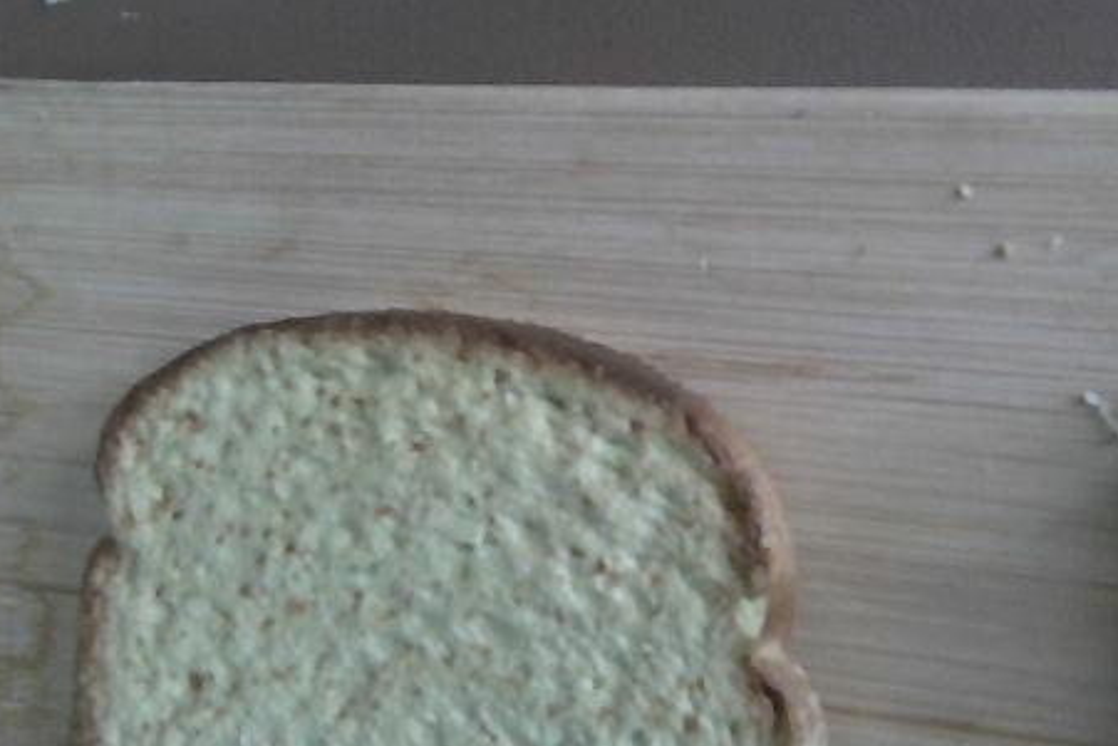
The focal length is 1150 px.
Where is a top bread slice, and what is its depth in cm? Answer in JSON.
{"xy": [440, 670], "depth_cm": 15.9}
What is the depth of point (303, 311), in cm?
18.0
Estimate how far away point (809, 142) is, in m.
0.158
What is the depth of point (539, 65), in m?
0.185
